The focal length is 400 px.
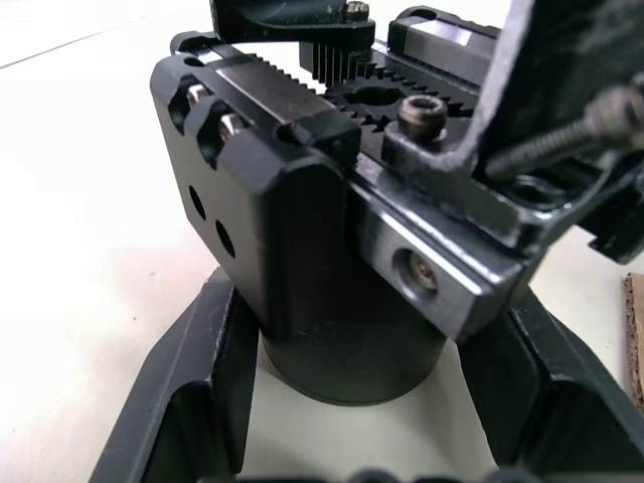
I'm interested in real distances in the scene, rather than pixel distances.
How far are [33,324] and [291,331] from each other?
0.077 metres

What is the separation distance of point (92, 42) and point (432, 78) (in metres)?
0.236

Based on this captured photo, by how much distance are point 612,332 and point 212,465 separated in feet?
0.339

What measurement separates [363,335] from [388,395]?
24 millimetres

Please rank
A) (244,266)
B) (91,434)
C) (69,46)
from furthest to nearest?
1. (69,46)
2. (91,434)
3. (244,266)

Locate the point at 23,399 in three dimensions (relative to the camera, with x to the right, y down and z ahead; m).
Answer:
(-0.066, 0.035, 0.087)

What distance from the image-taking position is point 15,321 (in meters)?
0.100

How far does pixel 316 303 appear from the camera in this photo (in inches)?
2.46

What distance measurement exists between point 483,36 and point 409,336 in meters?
0.055

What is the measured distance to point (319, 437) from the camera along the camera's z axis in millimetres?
86

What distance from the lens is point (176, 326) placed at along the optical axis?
2.63 inches

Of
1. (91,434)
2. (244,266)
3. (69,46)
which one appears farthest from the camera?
(69,46)

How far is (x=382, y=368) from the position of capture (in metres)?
0.081

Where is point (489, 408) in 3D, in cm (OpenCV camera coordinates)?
(3.1, 3.1, 7.3)

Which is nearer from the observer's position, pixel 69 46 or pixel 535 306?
pixel 535 306

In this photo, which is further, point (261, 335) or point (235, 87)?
point (261, 335)

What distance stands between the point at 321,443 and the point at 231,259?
0.048 metres

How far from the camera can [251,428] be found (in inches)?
3.40

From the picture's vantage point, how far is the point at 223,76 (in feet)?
0.206

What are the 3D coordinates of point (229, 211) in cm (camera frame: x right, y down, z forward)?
(-1.3, -0.4, 5.8)

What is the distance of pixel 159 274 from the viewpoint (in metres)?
0.111

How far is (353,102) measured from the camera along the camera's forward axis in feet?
0.216
